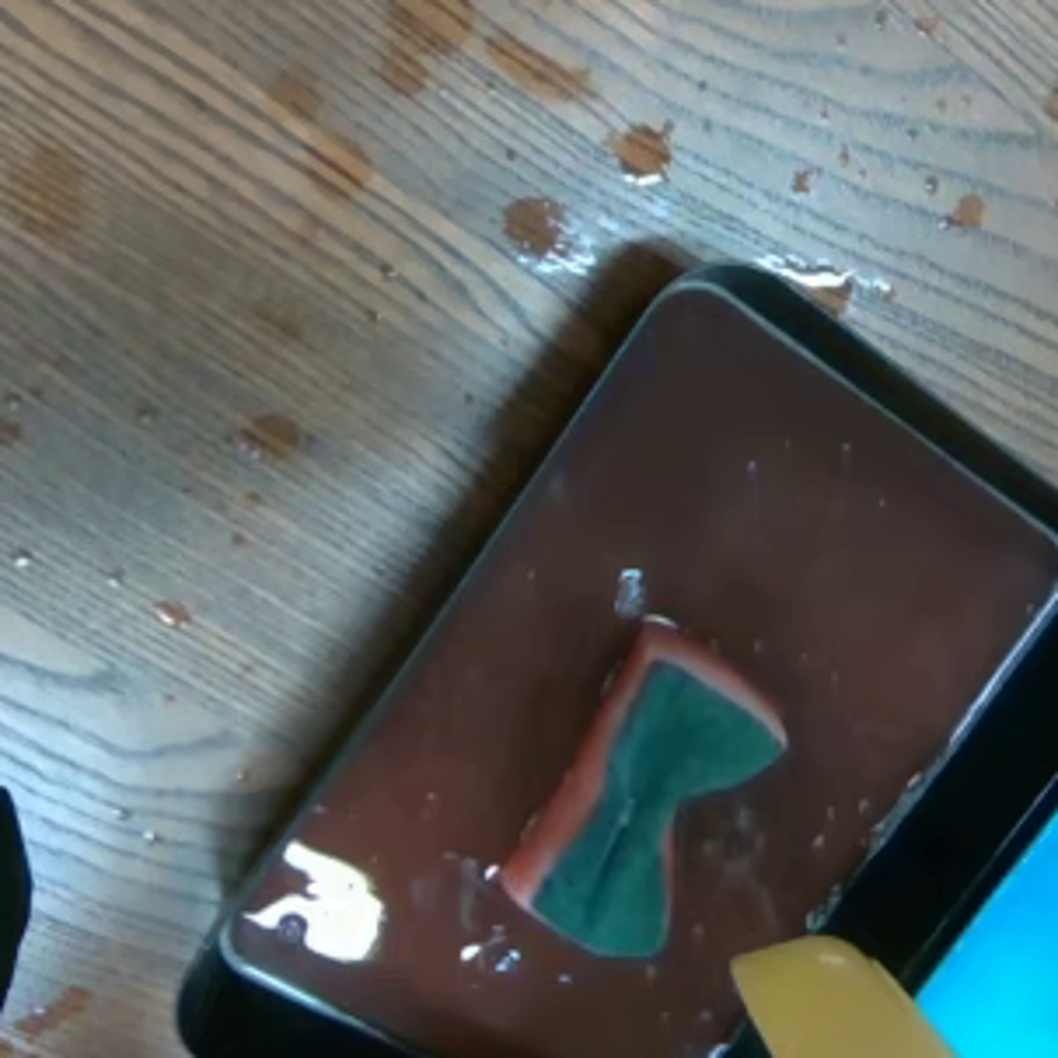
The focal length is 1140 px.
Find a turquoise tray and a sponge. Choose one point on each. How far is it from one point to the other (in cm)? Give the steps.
Turquoise tray: at (1028, 996), depth: about 40.1 cm
Sponge: at (686, 735), depth: about 32.9 cm
Offset in the image plane: about 17.1 cm
Depth offset = 40.1 - 32.9 = 7.2 cm
Total distance = sqrt(offset in the image plane^2 + depth offset^2) = sqrt(17.1^2 + 7.2^2) = 18.6 cm
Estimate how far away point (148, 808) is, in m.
0.34
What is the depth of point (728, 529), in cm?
34.4
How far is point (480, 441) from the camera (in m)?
0.33
